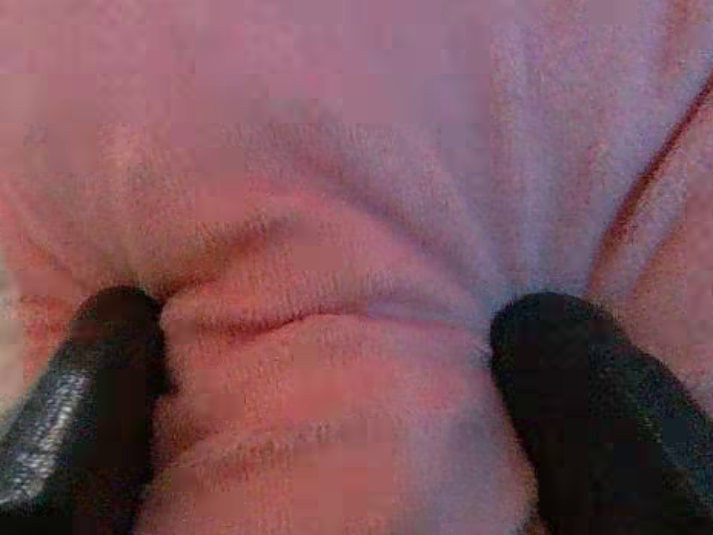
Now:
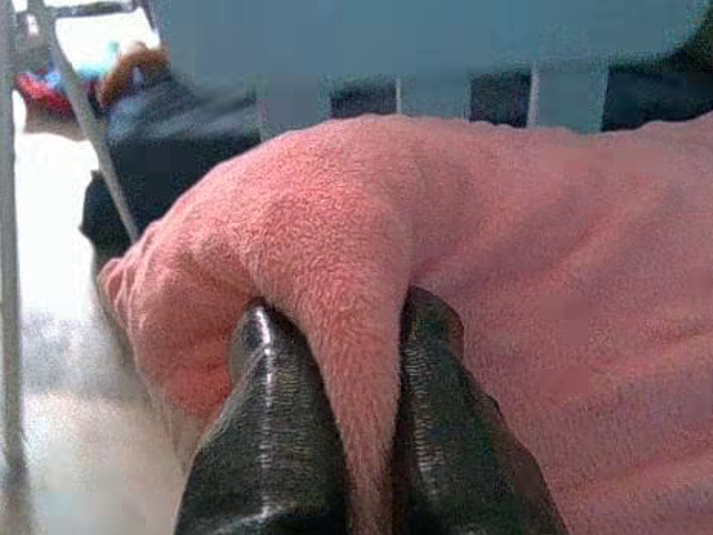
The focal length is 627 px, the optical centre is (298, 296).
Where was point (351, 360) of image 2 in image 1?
moved
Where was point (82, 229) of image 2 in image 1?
out of view
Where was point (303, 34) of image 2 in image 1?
out of view
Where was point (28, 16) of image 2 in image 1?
out of view
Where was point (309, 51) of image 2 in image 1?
out of view
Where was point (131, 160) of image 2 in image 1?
out of view
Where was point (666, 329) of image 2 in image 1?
moved
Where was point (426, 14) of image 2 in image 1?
out of view
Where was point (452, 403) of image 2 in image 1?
on the gripper
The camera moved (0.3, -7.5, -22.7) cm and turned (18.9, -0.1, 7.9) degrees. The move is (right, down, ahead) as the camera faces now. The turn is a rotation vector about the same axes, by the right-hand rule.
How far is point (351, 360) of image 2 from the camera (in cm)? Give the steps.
Same point in image 1: it moved, so can't triangulate
Depth by eye ≈ 6.6 cm
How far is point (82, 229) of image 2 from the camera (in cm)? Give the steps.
Same point in image 1: out of view, so can't triangulate
Depth by eye ≈ 99.6 cm
